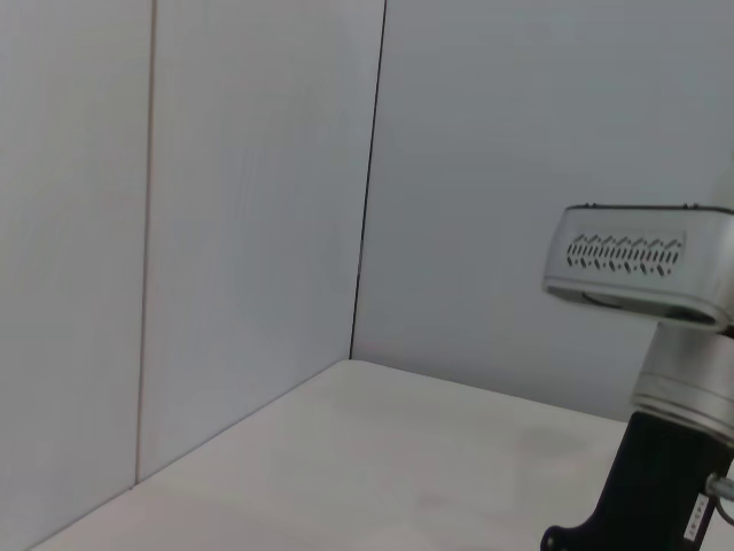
Of the point at [106, 248] and the point at [568, 410], which lies nearer to the camera?
=> the point at [106, 248]
Of the point at [533, 494] and the point at [431, 344], which lies nearer to the camera?
=> the point at [533, 494]
Of the point at [174, 180] and the point at [17, 526], which lies nearer to the camera?
=> the point at [17, 526]
camera to the point at [53, 256] distance pls
(in mm)
=> 418 mm
How far apart are the point at [568, 410] and the point at [431, 344] in real space, point to point? (in mm)
=> 162 mm
Give me the direct distance from the point at [533, 494] to the point at [17, 526]. (in mm)
=> 377 mm
